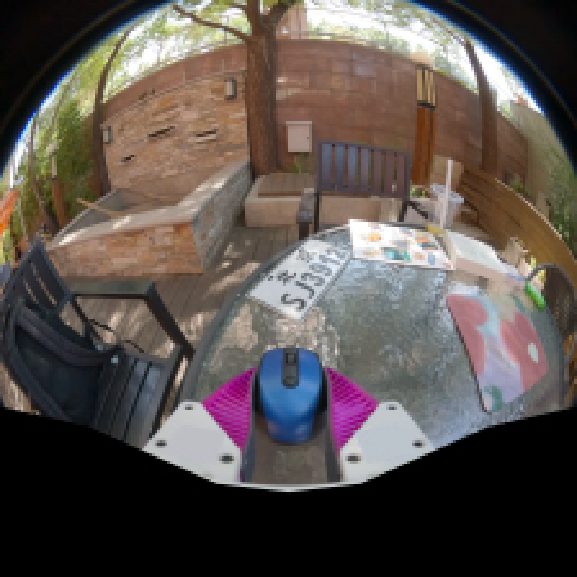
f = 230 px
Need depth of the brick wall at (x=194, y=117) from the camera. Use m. 2.13 meters
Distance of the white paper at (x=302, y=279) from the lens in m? 0.33 meters
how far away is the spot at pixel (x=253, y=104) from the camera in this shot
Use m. 2.00 meters
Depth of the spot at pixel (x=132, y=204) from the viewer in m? 2.95 meters
